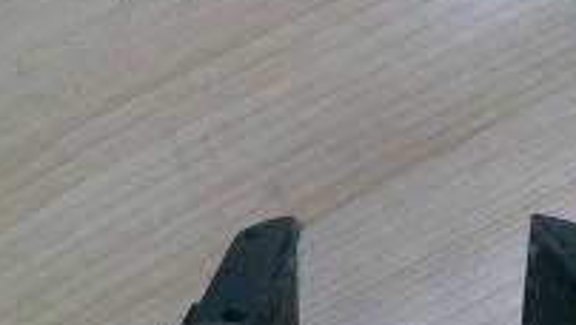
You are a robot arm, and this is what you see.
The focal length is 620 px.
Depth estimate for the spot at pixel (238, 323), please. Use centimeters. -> ~7.4 cm
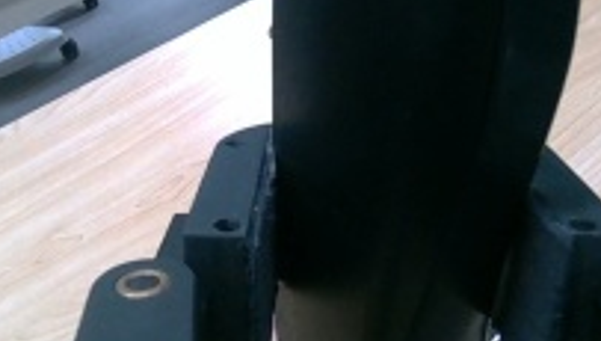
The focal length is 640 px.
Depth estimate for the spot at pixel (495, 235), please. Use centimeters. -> ~8.1 cm
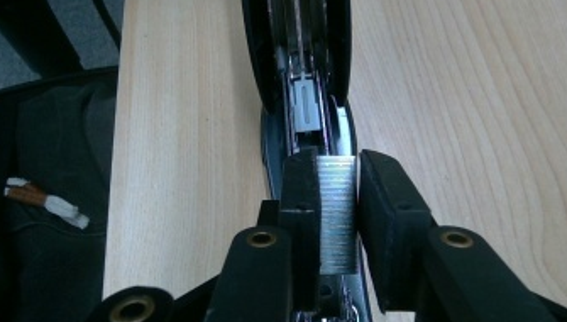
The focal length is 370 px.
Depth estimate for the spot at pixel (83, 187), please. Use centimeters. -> ~31.2 cm
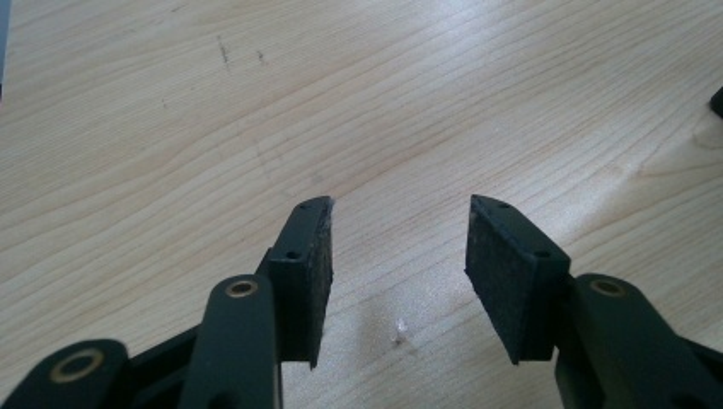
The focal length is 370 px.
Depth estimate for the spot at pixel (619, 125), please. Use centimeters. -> ~16.1 cm
